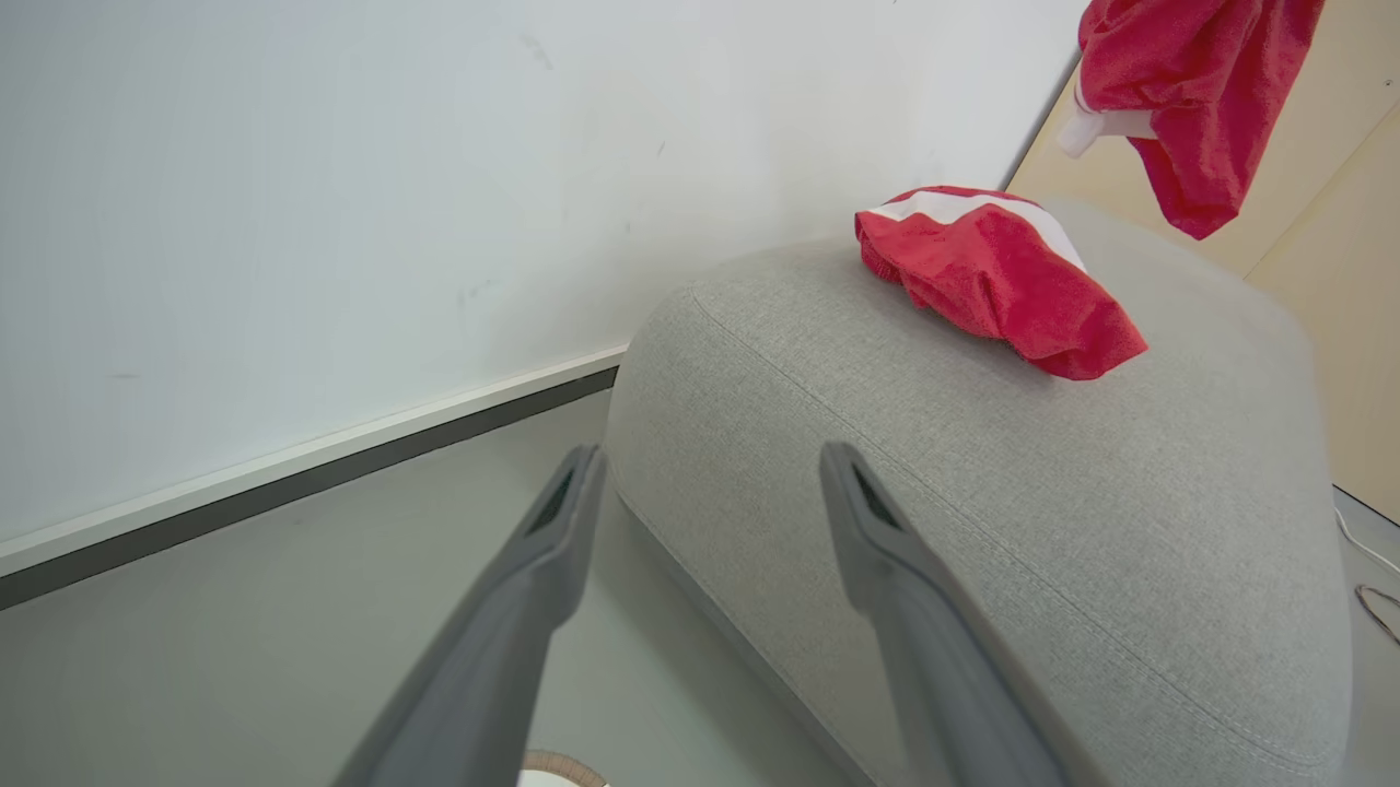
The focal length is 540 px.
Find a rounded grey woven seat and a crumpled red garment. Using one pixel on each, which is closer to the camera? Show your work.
Rounded grey woven seat: at (984, 524), depth ~ 32.6 cm
Crumpled red garment: at (996, 283), depth ~ 37.3 cm
Depths: 32.6 < 37.3
Answer: rounded grey woven seat
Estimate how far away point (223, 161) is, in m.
0.36
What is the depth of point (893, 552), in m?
0.08
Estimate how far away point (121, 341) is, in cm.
38.4
